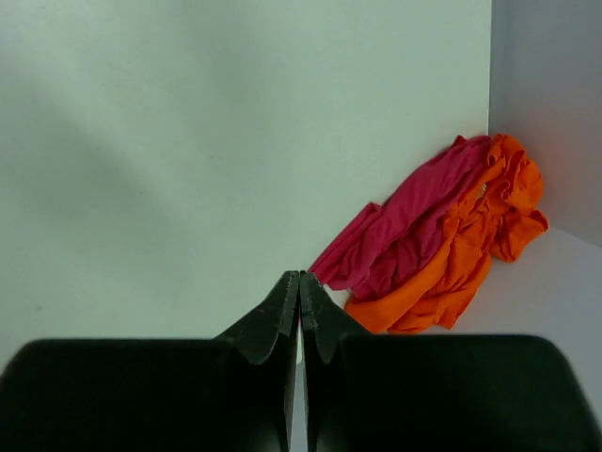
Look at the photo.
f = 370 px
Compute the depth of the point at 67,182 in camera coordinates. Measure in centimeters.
Roughly 27.9 centimeters from the viewpoint.

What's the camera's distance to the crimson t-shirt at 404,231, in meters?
Somewhere near 0.543 meters.

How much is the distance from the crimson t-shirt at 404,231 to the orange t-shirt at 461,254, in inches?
4.5 inches

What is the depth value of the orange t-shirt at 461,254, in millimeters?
581 millimeters.

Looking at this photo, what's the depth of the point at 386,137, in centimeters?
Looks like 46.8 centimeters.

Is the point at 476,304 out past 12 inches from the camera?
yep

